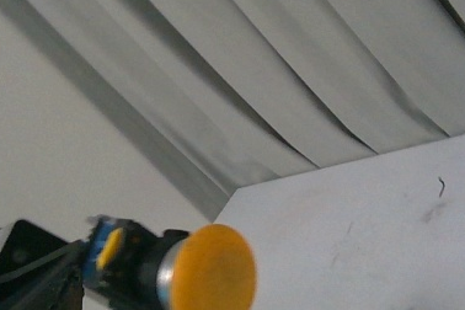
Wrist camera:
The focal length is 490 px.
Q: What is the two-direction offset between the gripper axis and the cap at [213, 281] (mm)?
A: Left: 12 mm and down: 47 mm.
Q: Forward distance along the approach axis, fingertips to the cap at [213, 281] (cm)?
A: Around 4.6 cm.
